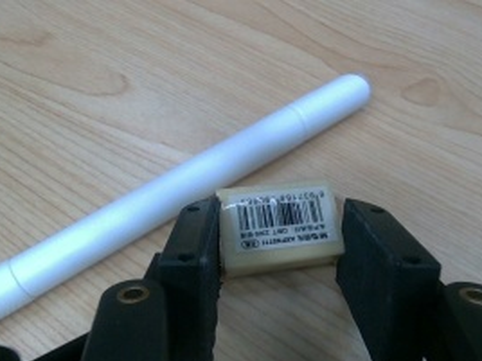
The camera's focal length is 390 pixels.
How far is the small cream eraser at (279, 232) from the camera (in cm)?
10.9
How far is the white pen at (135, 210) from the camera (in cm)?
10.9
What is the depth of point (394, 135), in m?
0.132
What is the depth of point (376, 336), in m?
0.076
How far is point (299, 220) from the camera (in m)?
0.105
